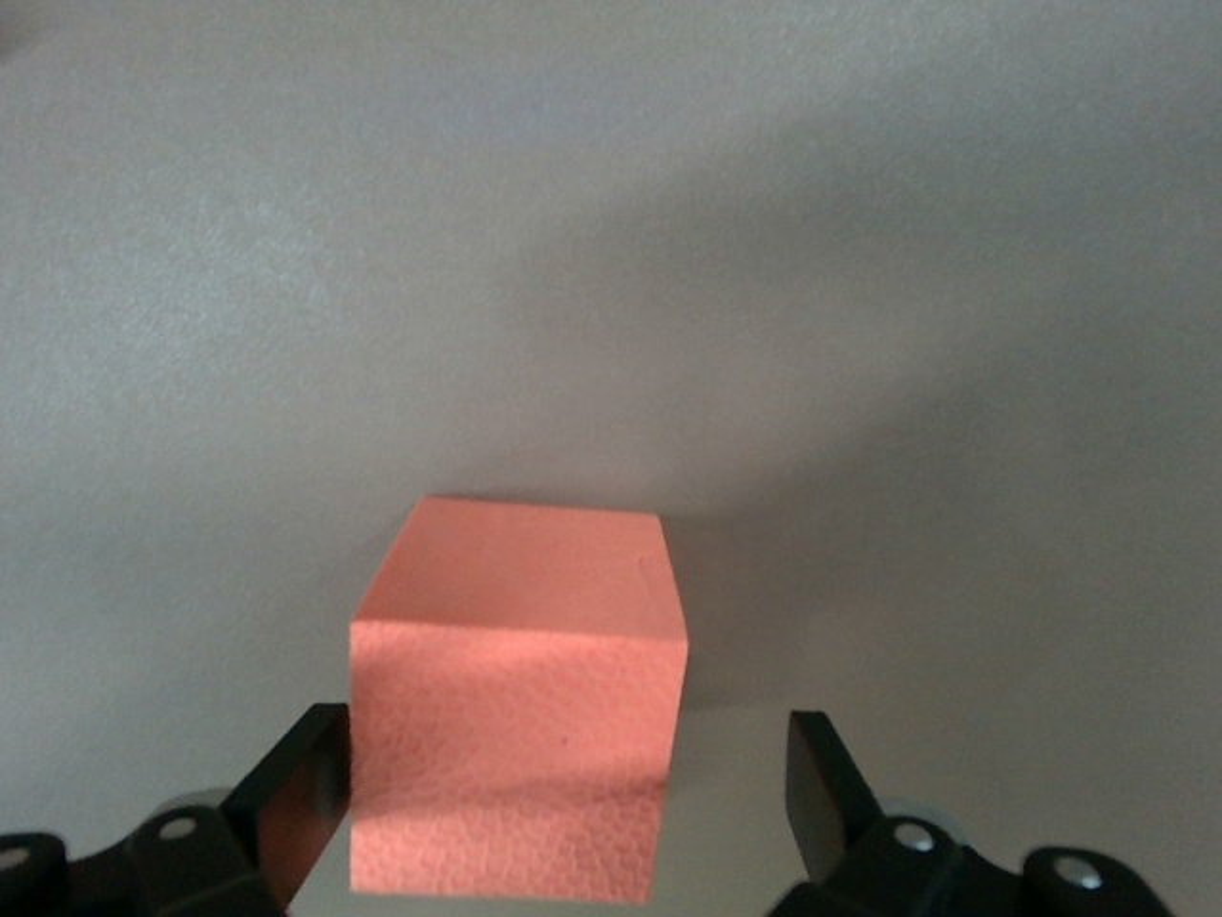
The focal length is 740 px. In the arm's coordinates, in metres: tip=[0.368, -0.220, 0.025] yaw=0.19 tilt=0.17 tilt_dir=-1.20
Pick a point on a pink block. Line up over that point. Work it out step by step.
Pink block: pixel (520, 639)
Where the gripper would land: (570, 746)
Gap right in the picture ≈ -0.006 m
Gap up in the picture ≈ 0.041 m
Picture right, in the arm's axes = (cos(yaw), sin(yaw)) = (cos(0.19), sin(0.19)) = (0.982, 0.189)
Picture up, in the arm's axes = (-sin(yaw), cos(yaw)) = (-0.189, 0.982)
Move = gap right × picture right + gap up × picture up = -0.006 × (0.982, 0.189) + 0.041 × (-0.189, 0.982) = (-0.014, 0.039) m
New position = tip + move = (0.368, -0.220) + (-0.014, 0.039) = (0.354, -0.181) m
Length of the move = √((-0.014)² + 0.039²) = 0.041 m
Already lined up (within 0.02 m)? 0.041 ≥ 0.02, so no
